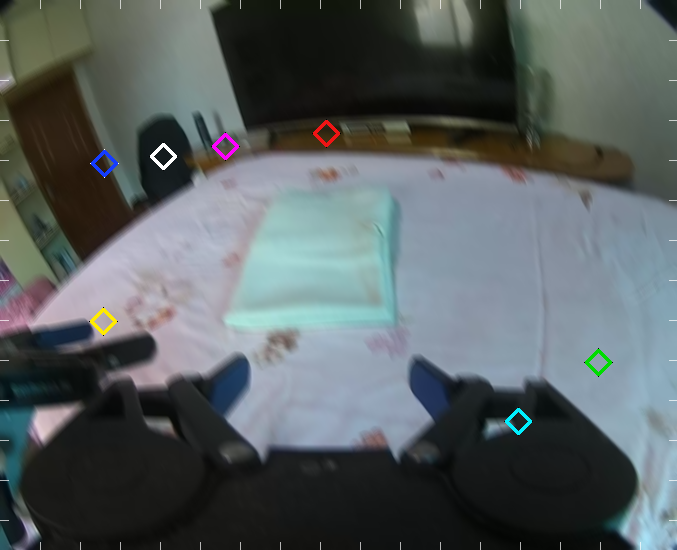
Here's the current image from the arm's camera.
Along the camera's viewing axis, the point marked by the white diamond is 190 cm out.
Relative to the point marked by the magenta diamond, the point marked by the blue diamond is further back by 95 cm.
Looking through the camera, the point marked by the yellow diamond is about 41 cm away.
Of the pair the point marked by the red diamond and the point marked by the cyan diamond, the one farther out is the point marked by the red diamond.
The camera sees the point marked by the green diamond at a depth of 22 cm.
